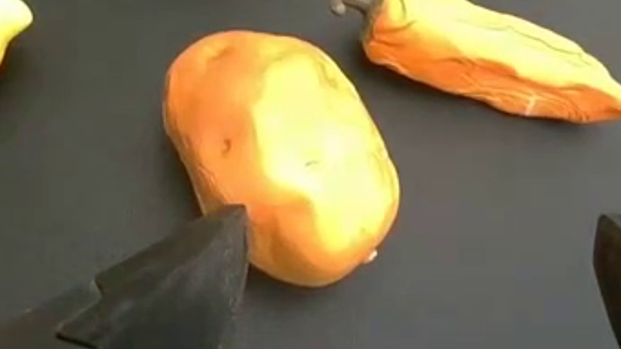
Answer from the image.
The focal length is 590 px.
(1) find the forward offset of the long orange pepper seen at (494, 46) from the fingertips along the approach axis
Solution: Around 5.6 inches
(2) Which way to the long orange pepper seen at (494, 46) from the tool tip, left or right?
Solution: Right
